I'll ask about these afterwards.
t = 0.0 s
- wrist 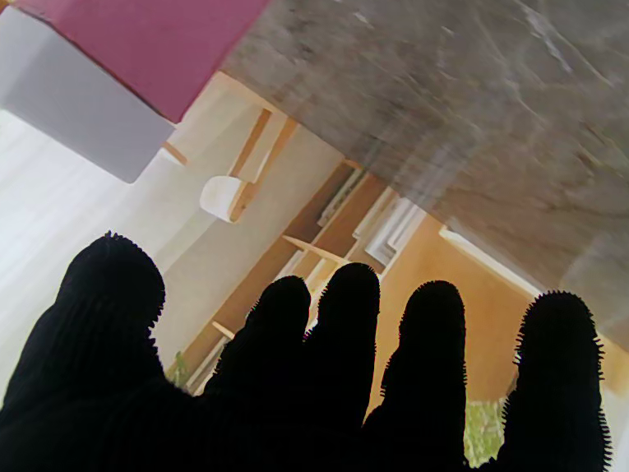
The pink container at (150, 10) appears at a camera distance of 153 mm.
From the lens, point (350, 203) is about 490 mm away.
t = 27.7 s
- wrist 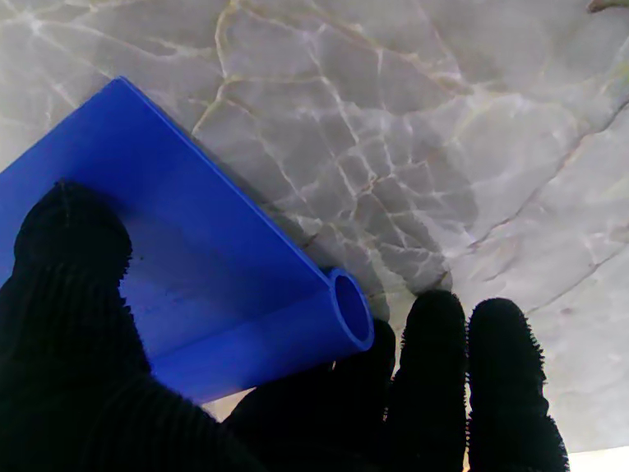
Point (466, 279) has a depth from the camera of 158 mm.
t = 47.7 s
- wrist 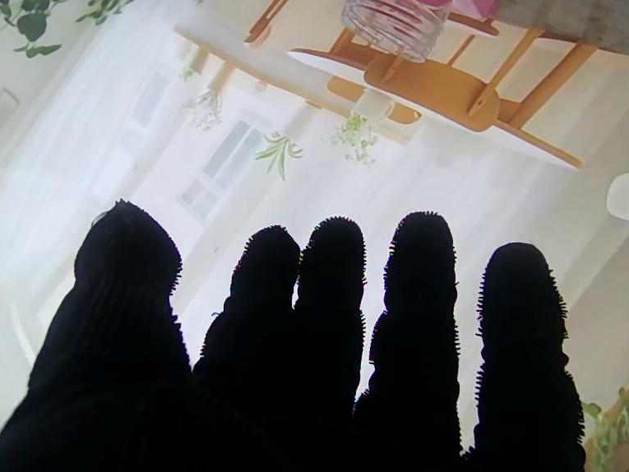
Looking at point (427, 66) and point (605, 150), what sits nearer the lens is point (605, 150).
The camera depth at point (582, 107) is 441 mm.
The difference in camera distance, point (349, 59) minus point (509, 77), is 105 mm.
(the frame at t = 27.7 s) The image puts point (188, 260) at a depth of 114 mm.
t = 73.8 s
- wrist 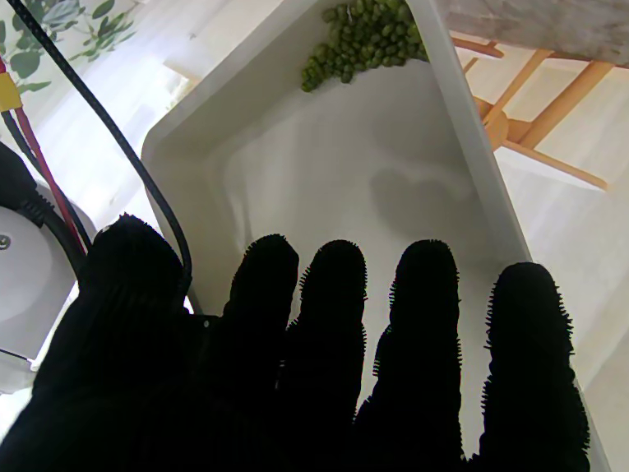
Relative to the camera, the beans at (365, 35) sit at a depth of 198 mm.
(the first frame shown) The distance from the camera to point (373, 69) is 279 mm.
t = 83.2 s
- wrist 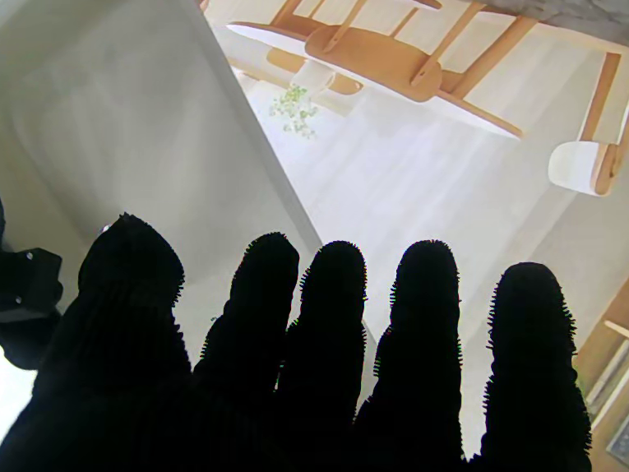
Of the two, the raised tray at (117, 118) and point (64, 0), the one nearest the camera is point (64, 0).
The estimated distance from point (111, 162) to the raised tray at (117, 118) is 31 mm.
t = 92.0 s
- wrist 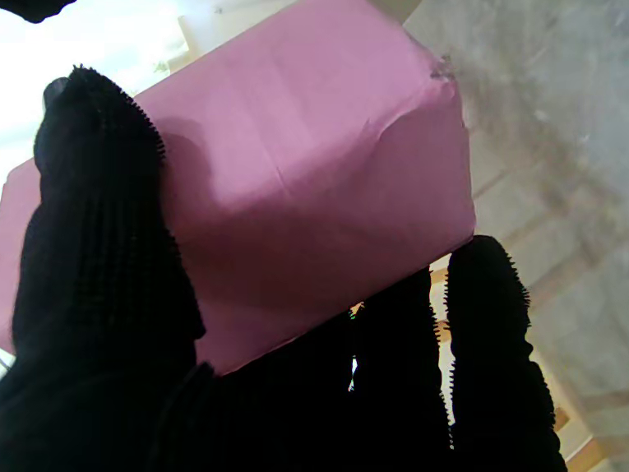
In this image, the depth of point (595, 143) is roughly 146 mm.
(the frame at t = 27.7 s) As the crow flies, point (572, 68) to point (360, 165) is 49 mm.
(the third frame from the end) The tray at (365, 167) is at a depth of 223 mm.
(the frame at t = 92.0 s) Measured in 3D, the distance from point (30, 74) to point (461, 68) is 679 mm.
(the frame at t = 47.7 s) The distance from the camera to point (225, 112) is 684 mm.
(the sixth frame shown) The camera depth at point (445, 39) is 222 mm.
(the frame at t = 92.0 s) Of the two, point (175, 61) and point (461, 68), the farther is point (175, 61).
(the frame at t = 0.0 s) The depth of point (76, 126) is 157 mm.
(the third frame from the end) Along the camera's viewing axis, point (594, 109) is 401 mm out.
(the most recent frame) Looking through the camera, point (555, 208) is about 201 mm away.
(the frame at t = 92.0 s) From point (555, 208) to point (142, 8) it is 705 mm.
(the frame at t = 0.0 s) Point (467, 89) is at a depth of 229 mm.
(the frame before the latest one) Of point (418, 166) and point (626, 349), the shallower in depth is point (626, 349).
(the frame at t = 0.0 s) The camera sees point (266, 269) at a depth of 449 mm.
